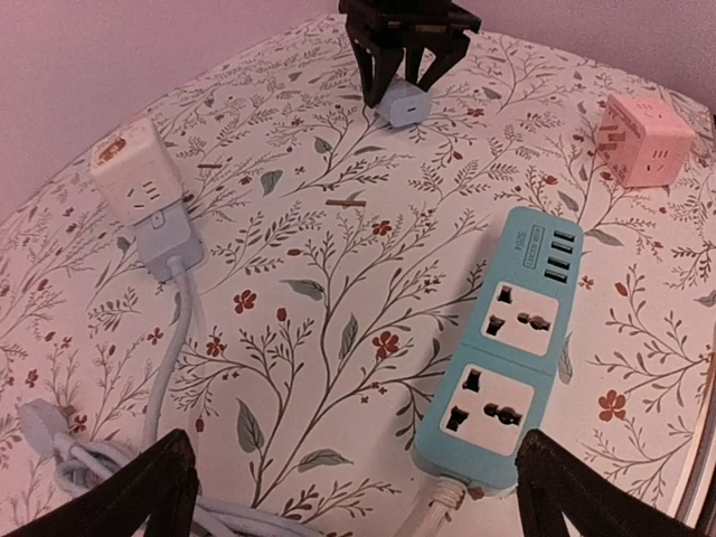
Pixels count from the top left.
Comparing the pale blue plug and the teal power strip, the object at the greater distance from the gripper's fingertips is the pale blue plug.
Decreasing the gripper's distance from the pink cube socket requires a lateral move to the right.
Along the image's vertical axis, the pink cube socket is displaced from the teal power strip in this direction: up.
